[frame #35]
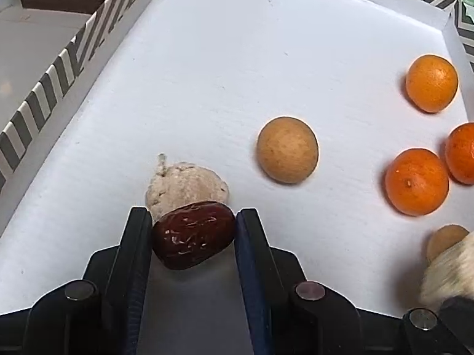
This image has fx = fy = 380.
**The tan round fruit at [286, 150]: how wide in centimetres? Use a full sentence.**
Measured across, the tan round fruit at [286, 150] comes to 2.7 cm.

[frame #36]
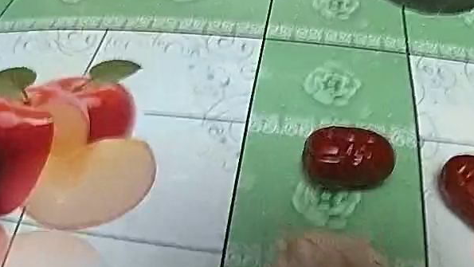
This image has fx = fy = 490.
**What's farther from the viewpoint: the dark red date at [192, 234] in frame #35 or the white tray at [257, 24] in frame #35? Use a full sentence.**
Of the pair the dark red date at [192, 234] in frame #35 and the white tray at [257, 24] in frame #35, the one farther out is the white tray.

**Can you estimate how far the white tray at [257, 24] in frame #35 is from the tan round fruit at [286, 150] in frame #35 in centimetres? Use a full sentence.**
The tan round fruit at [286, 150] in frame #35 and the white tray at [257, 24] in frame #35 are 11.0 cm apart.

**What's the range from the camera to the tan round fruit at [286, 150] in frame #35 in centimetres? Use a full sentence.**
The camera sees the tan round fruit at [286, 150] in frame #35 at a depth of 14.6 cm.

